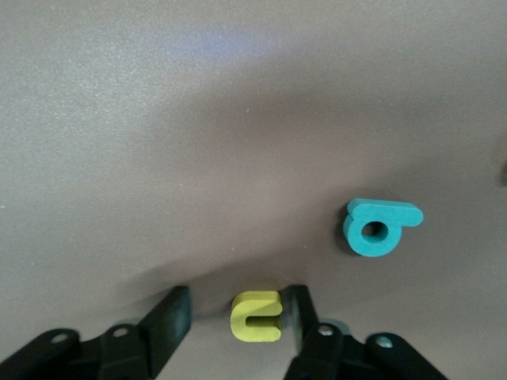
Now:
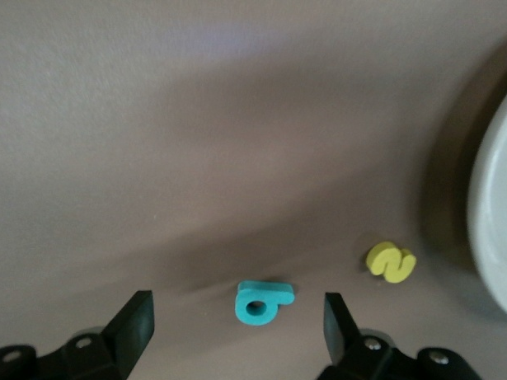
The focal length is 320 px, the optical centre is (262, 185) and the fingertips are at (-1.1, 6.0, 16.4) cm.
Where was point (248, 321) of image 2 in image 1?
[366, 251]
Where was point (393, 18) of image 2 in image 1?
out of view
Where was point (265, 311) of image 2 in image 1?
[386, 236]
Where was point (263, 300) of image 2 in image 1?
[383, 220]
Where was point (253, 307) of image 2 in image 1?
[371, 230]
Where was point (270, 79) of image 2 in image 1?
out of view
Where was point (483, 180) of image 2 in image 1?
out of view
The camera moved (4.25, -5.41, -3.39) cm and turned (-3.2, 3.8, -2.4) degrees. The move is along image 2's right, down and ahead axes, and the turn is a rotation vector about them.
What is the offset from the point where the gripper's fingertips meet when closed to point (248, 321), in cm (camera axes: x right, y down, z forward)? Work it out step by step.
In image 1: (366, 251)
Lens distortion: small
With the camera's turn undone = (366, 251) rotated by (3.2, -3.8, 2.4) degrees = (340, 235)
Parallax in x = 340 − 248 = 92 px
Pixels from centre = 340 − 262 = 78 px
Depth = (focal length × move right − pixels from centre × move ahead) / parallax = (320 × 4.25 − 78 × (-3.39)) / 92 = (1360 − (-264.42)) / 92 = 1624.42 / 92 = 17.7 cm
Right of the camera = (x − centre x) × depth / focal length = (248 − 262) × 17.7 / 320 = -0.8 cm
Down from the camera = (y − centre y) × depth / focal length = (321 − 185) × 17.7 / 320 = 7.5 cm
From the fingertips = (right, down, depth) − fingertips = (-0.8, 7.5, 17.7) − (-1.1, 6.0, 16.4) = (0.3, 1.5, 1.3) cm
Between the fingers? maybe
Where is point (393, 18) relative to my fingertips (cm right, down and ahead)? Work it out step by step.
In image 1: out of view, so can't triangulate
Estimated depth ≈ 14.5 cm
Right of the camera = (x − centre x) × depth / focal length = (393 − 262) × 14.5 / 320 = 5.9 cm
Down from the camera = (y − centre y) × depth / focal length = (18 − 185) × 14.5 / 320 = -7.6 cm
From the fingertips = (right, down, depth) − fingertips = (5.9, -7.6, 14.5) − (-1.1, 6.0, 16.4) = (7.0, -13.6, -1.9) cm
Between the fingers? no
